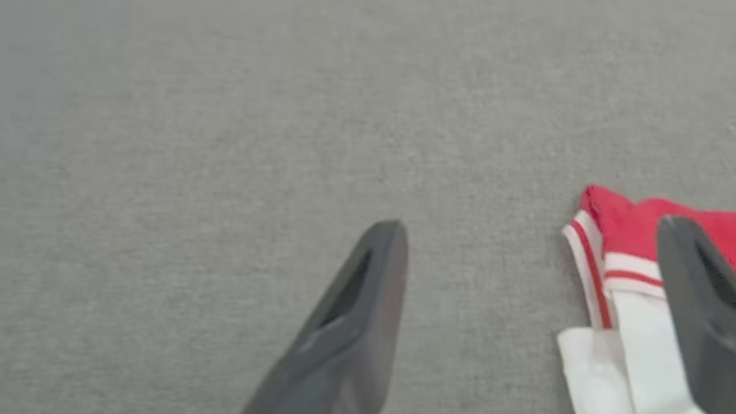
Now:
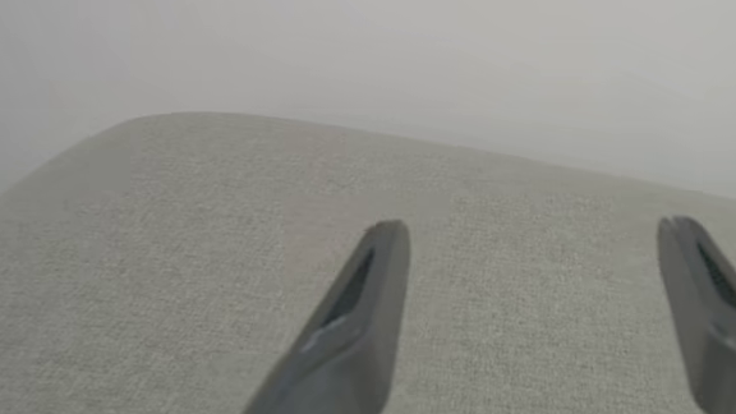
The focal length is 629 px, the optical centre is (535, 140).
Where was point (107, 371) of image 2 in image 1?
[17, 293]
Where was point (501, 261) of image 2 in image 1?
[414, 96]
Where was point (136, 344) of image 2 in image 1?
[39, 259]
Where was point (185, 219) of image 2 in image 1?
[62, 108]
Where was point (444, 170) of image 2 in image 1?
out of view
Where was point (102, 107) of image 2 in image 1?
out of view
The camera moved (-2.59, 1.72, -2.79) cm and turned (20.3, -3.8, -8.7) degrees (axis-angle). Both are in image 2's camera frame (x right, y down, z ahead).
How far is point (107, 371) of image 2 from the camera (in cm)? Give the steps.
In image 1: (17, 293)
Lens distortion: too large to triangulate
Depth ≈ 24.4 cm
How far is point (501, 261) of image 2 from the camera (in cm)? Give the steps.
In image 1: (414, 96)
Lens distortion: small
With the camera's turn undone = (414, 96) rotated by (-20.3, 3.8, 8.7) degrees = (445, 307)
Disparity in x = 445 - 501 = -56 px
Pixels from centre = 445 - 535 = -90 px
Depth = (focal length · move right - pixels from centre · move ahead) / disparity = (629 · (-2.59) - (-90) · (-2.79)) / (-56) = (-1629.11 - 251.1) / (-56) = -1880.21 / (-56) = 33.6 cm
